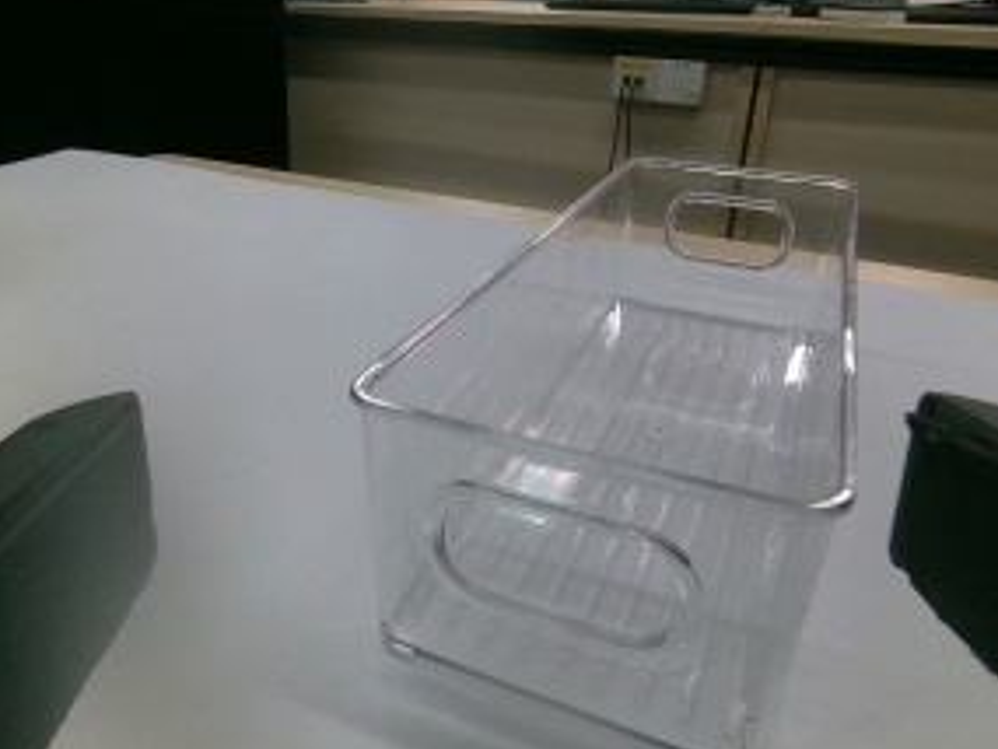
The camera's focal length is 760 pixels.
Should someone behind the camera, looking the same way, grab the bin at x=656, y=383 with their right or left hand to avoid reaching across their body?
right

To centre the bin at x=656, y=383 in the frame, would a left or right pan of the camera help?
right

